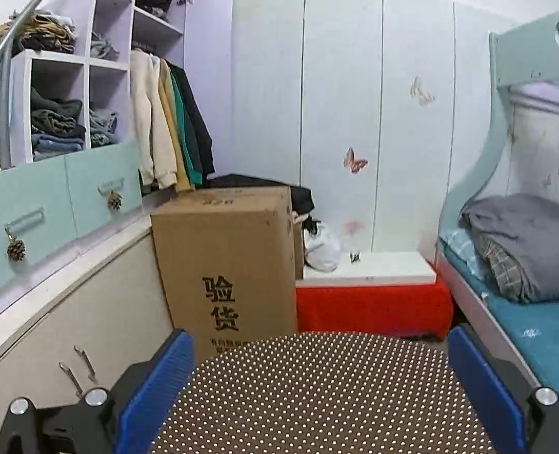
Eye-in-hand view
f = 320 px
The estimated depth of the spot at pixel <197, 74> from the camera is 1.42 m.
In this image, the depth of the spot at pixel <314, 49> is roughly 1.41 m.
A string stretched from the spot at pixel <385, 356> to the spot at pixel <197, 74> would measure 1.49 m.
